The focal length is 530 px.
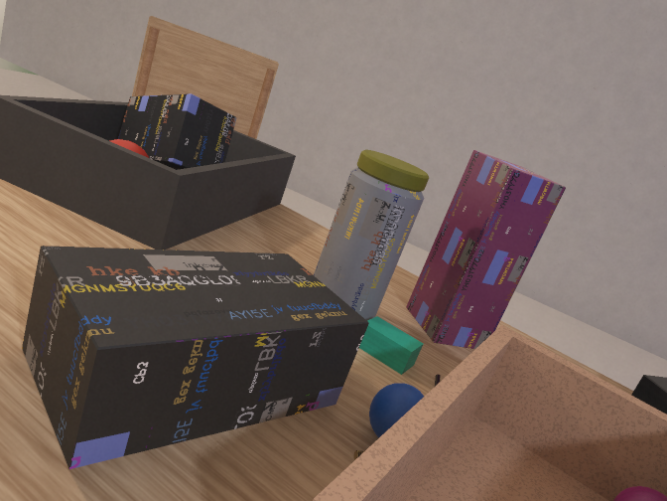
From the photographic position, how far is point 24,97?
1.748ft

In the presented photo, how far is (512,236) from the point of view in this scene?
0.48 metres

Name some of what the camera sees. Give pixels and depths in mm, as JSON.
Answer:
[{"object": "block", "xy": [390, 345], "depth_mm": 435}, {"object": "box", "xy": [481, 250], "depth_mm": 480}]

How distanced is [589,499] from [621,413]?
0.06 meters

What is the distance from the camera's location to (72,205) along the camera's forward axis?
50.9 cm

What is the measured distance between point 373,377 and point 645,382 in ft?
0.98

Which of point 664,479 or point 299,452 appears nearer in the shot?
point 299,452

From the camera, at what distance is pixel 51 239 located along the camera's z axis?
0.45 meters

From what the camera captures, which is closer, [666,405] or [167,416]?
[167,416]

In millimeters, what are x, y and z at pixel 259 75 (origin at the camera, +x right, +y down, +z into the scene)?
(-249, -594, 1802)

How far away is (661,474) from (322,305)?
9.94 inches

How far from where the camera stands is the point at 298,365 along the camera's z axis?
1.040 ft

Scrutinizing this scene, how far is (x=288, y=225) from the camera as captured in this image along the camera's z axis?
697 millimetres

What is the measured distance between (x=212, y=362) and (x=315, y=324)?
6.6cm

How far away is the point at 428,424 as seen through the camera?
24.2 centimetres

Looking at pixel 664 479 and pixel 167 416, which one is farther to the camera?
pixel 664 479

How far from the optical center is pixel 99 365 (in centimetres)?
23.2

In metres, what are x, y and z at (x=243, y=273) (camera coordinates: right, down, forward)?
(-0.058, 0.015, 0.345)
